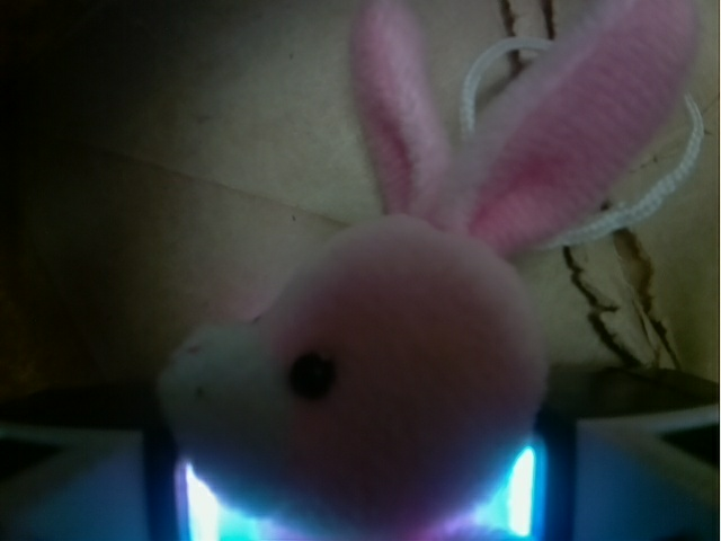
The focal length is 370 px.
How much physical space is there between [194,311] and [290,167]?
30 mm

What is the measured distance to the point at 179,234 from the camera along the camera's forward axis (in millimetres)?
64

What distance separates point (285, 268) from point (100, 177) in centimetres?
3.8

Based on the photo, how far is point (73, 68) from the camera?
0.063 metres

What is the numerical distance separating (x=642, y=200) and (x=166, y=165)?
0.261 feet

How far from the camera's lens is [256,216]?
0.062 metres

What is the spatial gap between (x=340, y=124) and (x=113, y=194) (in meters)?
0.042

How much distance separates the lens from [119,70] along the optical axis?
0.062 meters

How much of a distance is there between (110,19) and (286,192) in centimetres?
4.6

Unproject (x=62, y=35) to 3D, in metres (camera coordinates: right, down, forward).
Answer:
(-0.052, -0.045, 0.062)

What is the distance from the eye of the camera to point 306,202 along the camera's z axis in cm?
6.1

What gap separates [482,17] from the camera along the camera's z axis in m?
0.057

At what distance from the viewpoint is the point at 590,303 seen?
0.194 feet

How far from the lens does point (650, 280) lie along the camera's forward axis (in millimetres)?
57

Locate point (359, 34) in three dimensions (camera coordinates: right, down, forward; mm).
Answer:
(3, -38, 58)

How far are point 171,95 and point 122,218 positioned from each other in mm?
23

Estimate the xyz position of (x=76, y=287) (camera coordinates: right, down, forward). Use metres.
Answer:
(-0.049, 0.002, 0.066)

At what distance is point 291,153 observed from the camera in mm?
61
